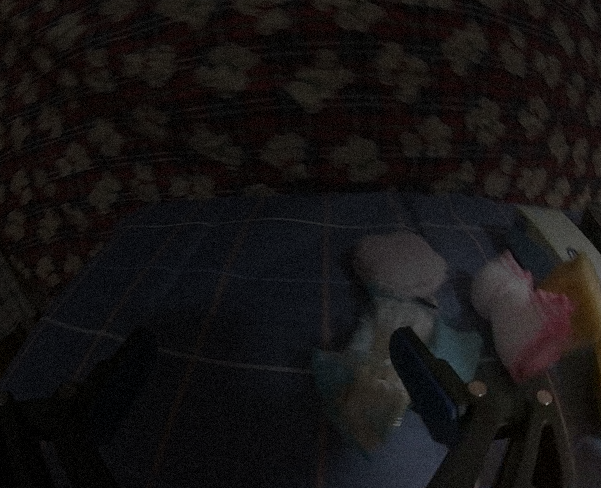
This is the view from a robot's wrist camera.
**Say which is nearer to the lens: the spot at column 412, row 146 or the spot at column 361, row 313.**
spot at column 361, row 313

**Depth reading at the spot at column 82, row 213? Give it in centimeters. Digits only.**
41.4

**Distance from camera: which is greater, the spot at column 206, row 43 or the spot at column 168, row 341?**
spot at column 206, row 43

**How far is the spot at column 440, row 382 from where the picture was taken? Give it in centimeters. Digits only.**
7.2

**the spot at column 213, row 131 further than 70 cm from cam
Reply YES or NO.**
NO.

